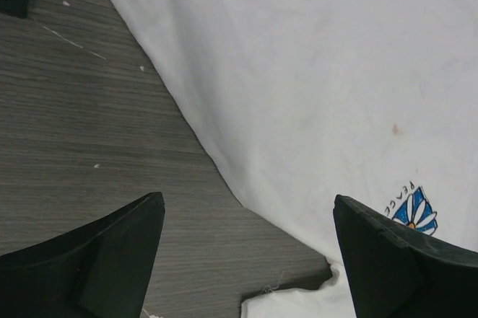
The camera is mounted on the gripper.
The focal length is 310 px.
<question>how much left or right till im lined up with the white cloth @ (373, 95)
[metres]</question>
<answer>right: 0.119</answer>
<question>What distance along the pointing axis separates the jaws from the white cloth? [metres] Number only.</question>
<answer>0.160</answer>
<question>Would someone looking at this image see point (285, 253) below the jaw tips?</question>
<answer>yes</answer>
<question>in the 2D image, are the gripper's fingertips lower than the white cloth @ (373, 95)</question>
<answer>yes</answer>
